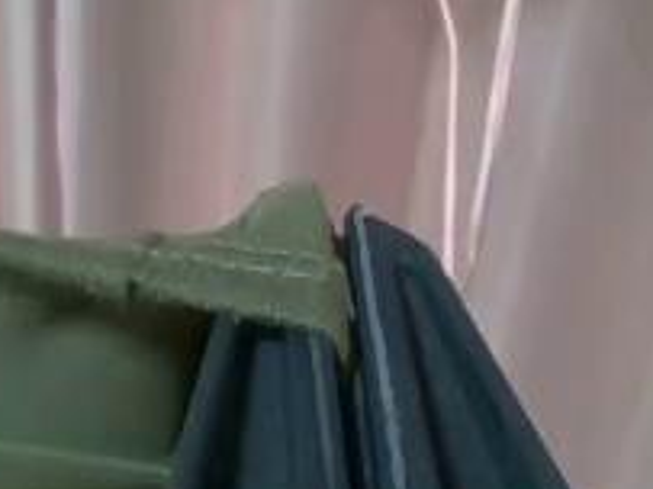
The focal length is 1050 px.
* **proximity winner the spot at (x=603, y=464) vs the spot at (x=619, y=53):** The spot at (x=619, y=53)
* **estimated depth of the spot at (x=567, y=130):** 67.4 cm
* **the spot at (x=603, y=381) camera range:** 75.0 cm
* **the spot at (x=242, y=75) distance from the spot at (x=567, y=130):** 22.6 cm
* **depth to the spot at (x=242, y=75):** 73.9 cm
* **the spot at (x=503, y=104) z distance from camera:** 67.7 cm
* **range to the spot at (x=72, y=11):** 71.8 cm
